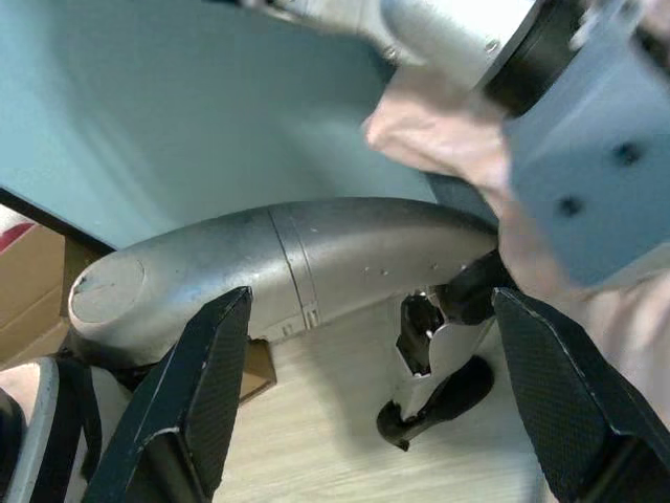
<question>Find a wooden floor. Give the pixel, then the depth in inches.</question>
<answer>(335, 462), 30.7 inches</answer>
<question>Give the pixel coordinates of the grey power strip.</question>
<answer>I don't see any grey power strip in this image.</answer>
